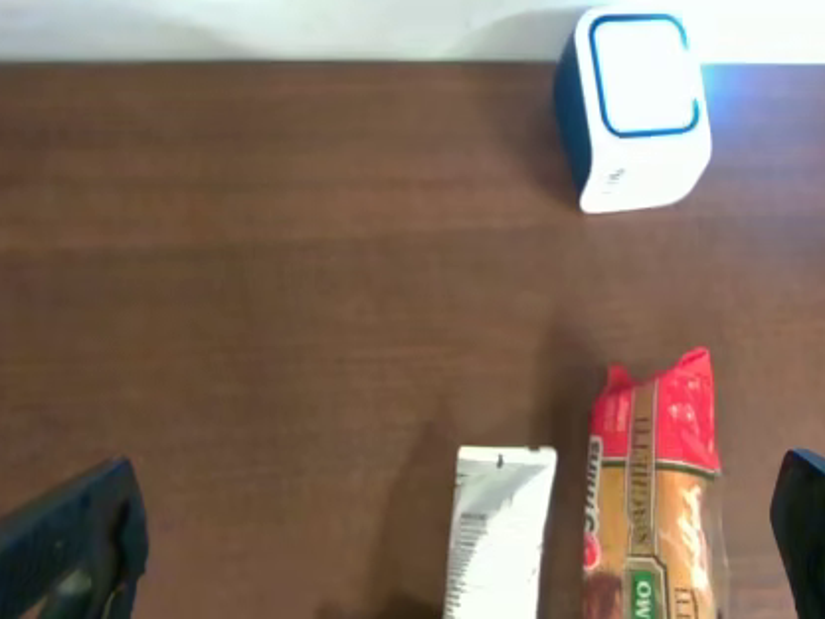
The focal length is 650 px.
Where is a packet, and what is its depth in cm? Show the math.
Pixel: (651, 527)
Opposite edges: (588, 483), (713, 483)
Size in the image = 713 − 588 = 125 px
Actual size ≈ 6.8 cm
Depth = focal length × actual size ÷ size in the image = 650 × 6.8 ÷ 125 = 35.4 cm
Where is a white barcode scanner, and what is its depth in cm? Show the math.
Pixel: (630, 103)
Opposite edges: (617, 9), (645, 207)
Size in the image = √((645 − 617)² + (207 − 9)²) = 200 px
Actual size ≈ 14.3 cm
Depth = focal length × actual size ÷ size in the image = 650 × 14.3 ÷ 200 = 46.5 cm
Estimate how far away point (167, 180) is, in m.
0.441
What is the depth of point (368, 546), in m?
0.366
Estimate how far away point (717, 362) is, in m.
0.451
